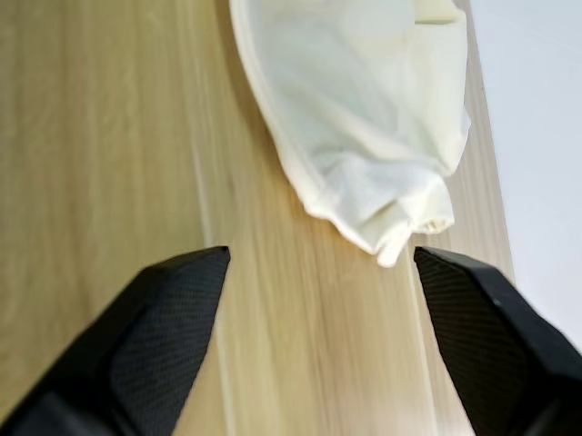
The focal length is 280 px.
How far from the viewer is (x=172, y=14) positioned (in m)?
0.122

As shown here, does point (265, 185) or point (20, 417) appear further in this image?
point (265, 185)

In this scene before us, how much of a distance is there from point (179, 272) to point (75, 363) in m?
0.026

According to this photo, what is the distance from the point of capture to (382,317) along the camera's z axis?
207 mm

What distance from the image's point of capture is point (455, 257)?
0.080m

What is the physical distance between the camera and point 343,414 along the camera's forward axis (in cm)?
16.8

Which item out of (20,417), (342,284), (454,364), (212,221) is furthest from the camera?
(342,284)

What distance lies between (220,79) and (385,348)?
0.203 m

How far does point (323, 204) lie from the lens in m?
0.149

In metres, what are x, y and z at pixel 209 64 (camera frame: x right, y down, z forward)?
(-0.042, -0.081, 0.131)

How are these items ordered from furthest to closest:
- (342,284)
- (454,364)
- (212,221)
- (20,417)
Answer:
(342,284), (212,221), (454,364), (20,417)

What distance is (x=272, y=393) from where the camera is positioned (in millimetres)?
136

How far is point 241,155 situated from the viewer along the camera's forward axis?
137 millimetres

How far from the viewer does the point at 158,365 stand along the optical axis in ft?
0.202

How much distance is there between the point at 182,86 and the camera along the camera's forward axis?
0.400ft

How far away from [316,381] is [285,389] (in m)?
0.022

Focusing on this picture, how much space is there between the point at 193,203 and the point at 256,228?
0.111ft

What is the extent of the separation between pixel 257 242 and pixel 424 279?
78 millimetres

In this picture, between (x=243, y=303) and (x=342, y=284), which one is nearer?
(x=243, y=303)

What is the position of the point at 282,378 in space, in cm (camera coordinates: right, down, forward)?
(-0.8, 7.4, 14.2)

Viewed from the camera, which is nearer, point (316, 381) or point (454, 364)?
point (454, 364)

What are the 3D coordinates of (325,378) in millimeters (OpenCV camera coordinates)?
(16, 85, 162)

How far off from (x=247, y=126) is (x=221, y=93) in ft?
0.062
